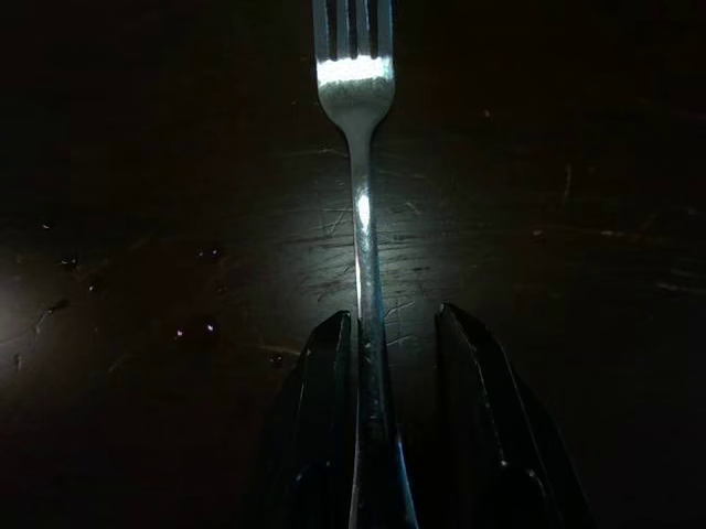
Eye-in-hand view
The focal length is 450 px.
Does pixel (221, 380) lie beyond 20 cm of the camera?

No.

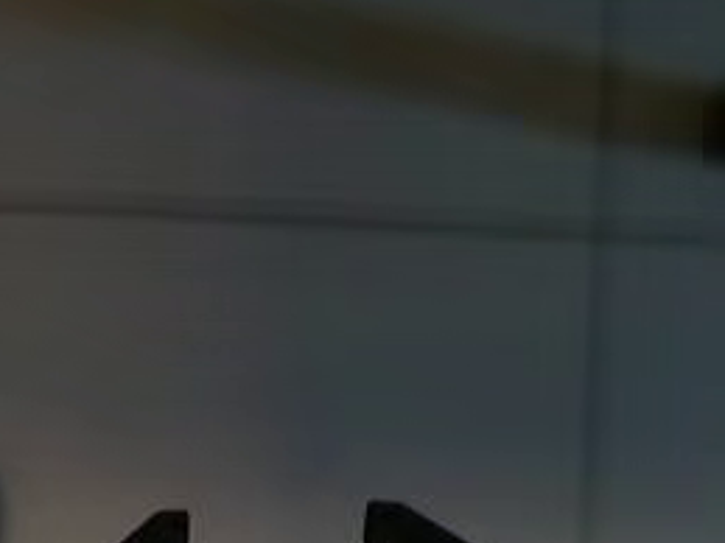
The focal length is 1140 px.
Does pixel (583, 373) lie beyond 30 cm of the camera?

Yes.

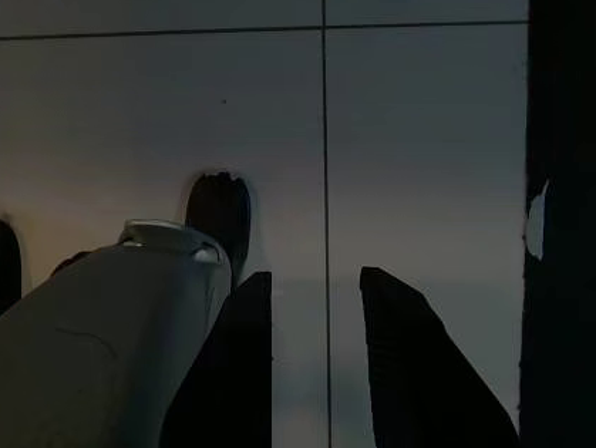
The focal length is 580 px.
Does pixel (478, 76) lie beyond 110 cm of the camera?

No.

